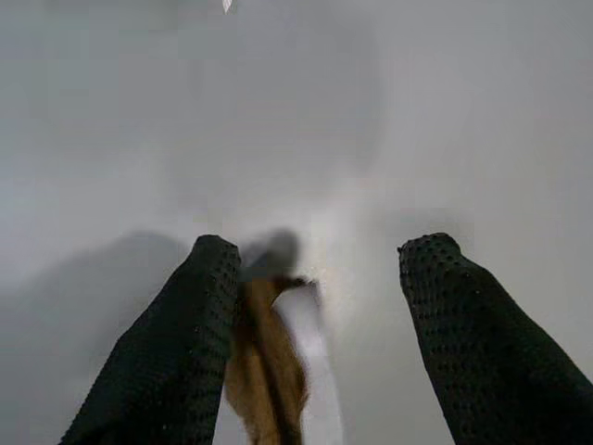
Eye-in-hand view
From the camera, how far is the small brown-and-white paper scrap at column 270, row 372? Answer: Approximately 10.5 cm.
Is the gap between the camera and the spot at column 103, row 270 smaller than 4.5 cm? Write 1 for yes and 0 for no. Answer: 0
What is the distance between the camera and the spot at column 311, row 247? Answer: Approximately 12.4 cm.
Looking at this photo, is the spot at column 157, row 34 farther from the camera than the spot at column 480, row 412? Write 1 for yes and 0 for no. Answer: 1
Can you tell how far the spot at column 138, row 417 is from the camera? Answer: Approximately 5.1 cm.
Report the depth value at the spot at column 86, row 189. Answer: Approximately 10.3 cm.
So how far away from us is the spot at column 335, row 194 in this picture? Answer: Approximately 12.4 cm.
